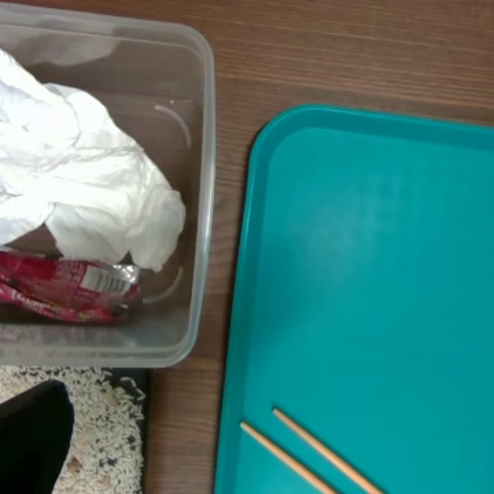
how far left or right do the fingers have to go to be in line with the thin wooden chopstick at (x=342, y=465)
It comes to 1.7 in right.
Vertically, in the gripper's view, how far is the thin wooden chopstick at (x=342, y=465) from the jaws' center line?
Moving 9.3 in down aligns it.
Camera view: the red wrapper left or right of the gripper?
Looks like left.
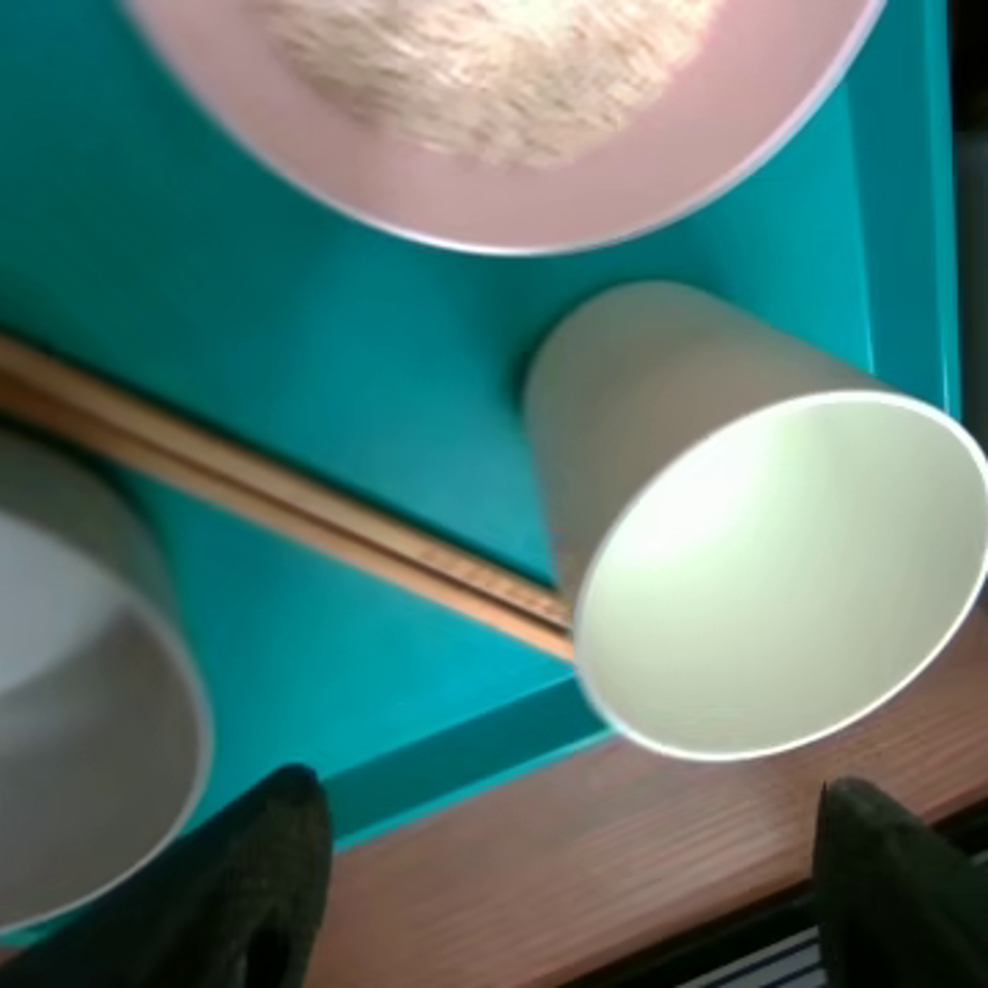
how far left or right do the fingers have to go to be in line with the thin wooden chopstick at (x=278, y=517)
It comes to 2.7 in left.
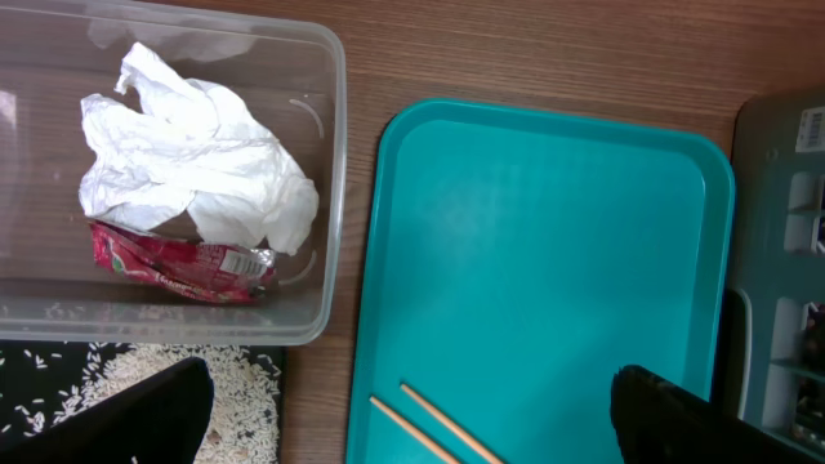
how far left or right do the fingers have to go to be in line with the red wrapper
It comes to 5.8 in left.
